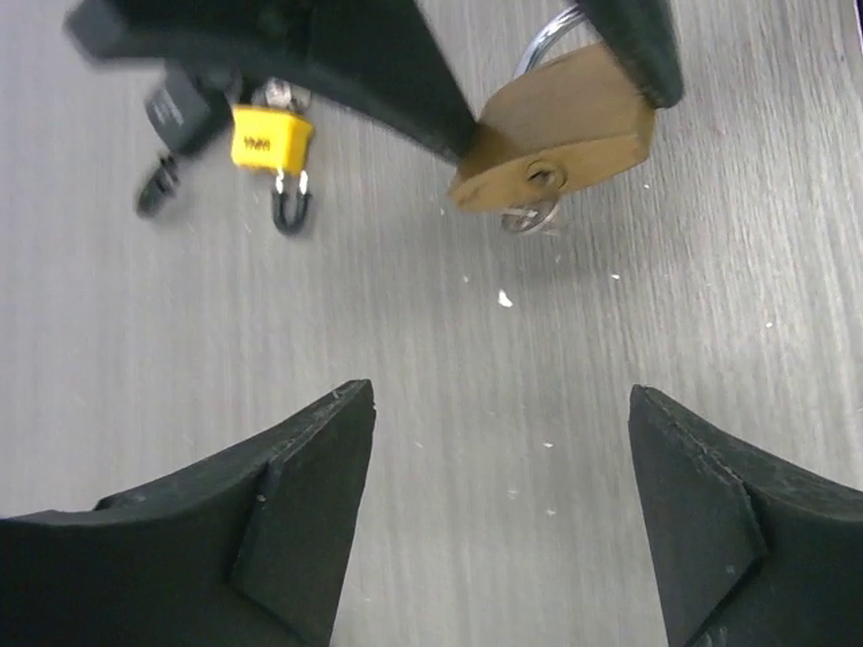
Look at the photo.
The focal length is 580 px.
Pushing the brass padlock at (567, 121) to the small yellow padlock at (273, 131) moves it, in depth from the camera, farther
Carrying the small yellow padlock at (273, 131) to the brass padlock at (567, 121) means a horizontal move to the right in the frame.
